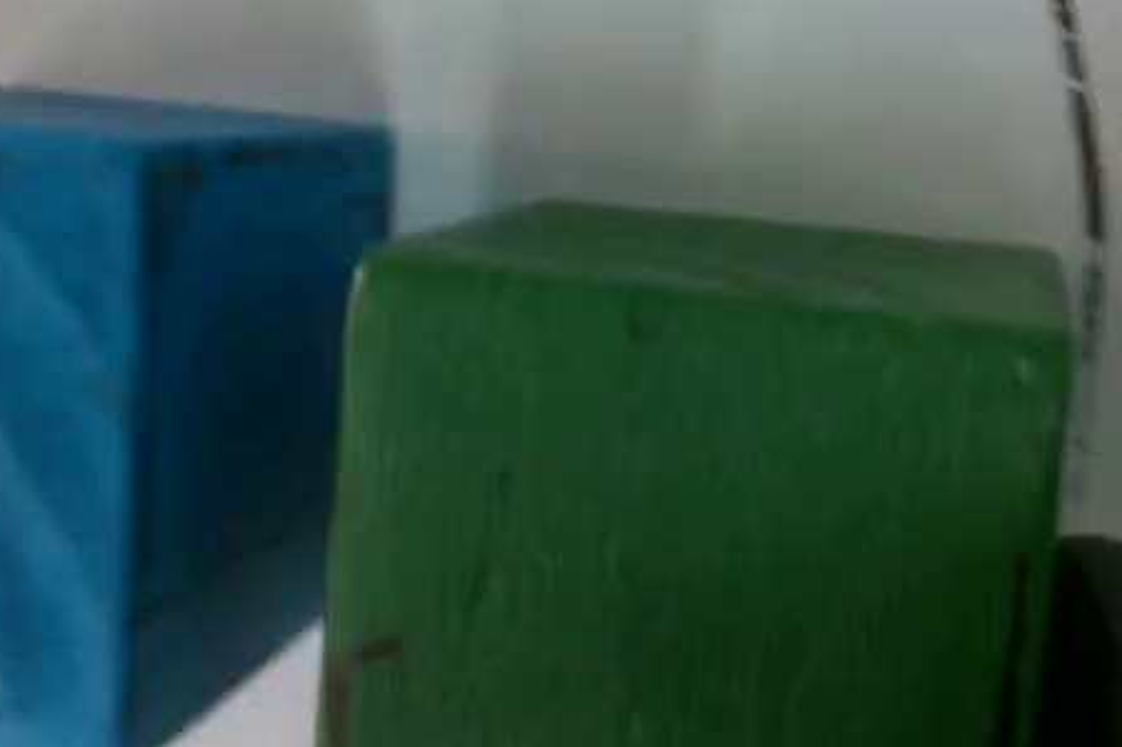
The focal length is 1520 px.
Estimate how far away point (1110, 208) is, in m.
0.142
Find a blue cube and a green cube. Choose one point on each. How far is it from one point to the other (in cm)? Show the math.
Blue cube: at (53, 316), depth ≈ 11.7 cm
Green cube: at (698, 518), depth ≈ 10.5 cm
Offset in the image plane ≈ 5.0 cm
Depth offset = 11.7 − 10.5 = 1.2 cm
Straight-line distance = √(offset in the image plane² + depth offset²) = √(5.0² + 1.2²) = 5.1 cm
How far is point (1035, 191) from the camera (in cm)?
14.4
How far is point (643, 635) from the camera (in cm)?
10.5
